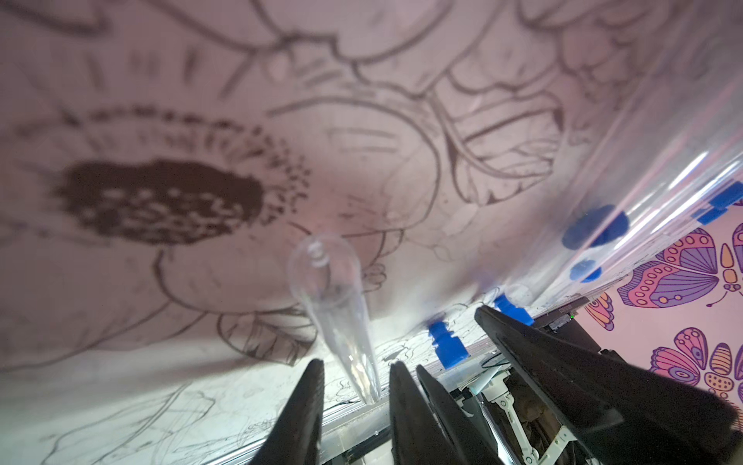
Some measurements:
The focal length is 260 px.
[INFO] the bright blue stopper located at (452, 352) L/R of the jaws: right
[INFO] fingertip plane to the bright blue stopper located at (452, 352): 3.3 cm
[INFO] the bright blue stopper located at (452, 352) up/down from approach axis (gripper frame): 3.0 cm down
